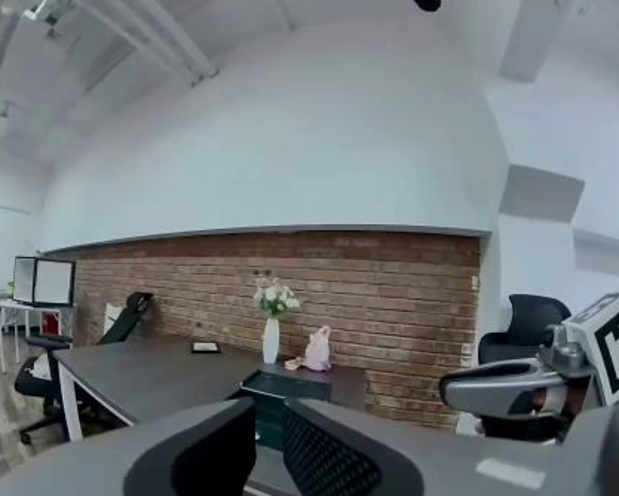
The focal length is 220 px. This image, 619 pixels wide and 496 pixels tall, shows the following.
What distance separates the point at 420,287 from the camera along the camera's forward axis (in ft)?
3.32

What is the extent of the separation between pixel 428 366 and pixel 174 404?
3.461ft

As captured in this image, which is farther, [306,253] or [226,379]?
[306,253]

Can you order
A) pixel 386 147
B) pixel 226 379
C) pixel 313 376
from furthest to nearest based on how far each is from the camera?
1. pixel 386 147
2. pixel 313 376
3. pixel 226 379

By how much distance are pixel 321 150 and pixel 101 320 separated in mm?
2323

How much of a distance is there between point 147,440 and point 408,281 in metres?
1.12

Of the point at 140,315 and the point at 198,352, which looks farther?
the point at 140,315

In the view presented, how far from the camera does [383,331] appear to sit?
100.0 cm

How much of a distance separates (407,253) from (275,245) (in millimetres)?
673

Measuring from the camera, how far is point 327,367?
0.88 meters

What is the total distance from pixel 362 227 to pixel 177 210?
111.3cm

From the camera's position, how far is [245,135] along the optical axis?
1.27m

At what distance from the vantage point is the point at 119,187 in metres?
1.54

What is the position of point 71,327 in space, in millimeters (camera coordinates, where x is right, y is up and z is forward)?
(-2700, -784, 1586)

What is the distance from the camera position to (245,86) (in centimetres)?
138.1

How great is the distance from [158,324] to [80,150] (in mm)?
2873

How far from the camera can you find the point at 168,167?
1402 mm

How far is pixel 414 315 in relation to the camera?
98.7 centimetres

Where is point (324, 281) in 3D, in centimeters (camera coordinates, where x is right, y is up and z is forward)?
(7.6, -16.5, 111.9)

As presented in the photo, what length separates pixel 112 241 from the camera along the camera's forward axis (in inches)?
58.49

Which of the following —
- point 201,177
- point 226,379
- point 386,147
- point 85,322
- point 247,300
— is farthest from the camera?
point 85,322

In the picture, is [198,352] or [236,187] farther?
[236,187]

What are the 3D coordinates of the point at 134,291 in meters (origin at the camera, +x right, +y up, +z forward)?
(-1.389, -0.301, 1.428)
